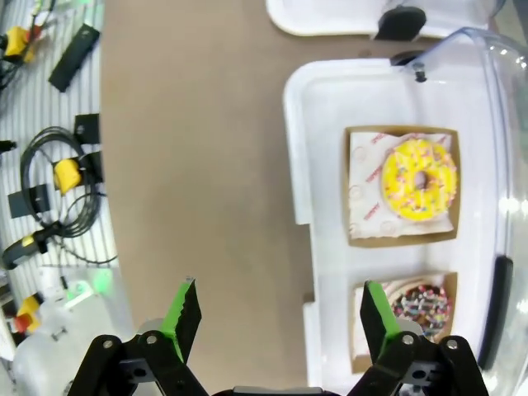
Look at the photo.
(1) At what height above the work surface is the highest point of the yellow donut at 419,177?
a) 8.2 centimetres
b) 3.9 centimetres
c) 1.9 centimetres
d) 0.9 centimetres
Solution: b
